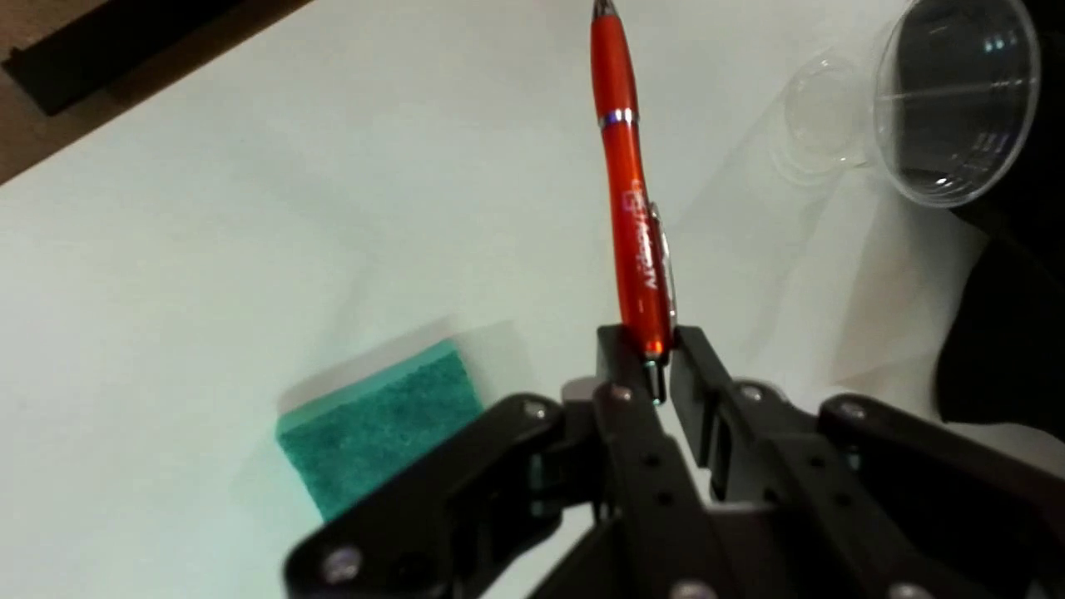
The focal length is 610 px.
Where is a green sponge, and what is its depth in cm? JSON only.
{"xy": [360, 431], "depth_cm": 26.5}
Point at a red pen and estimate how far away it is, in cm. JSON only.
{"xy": [641, 248], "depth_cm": 16.2}
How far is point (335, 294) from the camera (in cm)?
26.6
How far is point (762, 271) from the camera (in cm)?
33.5
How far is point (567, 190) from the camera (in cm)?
28.9
